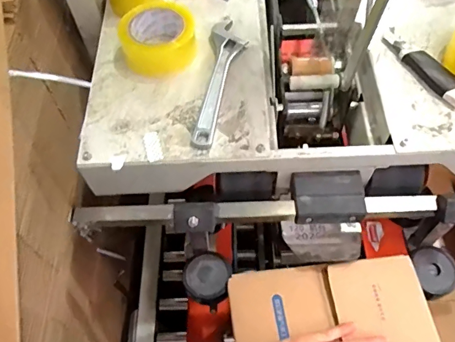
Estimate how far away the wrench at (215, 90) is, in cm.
60.6
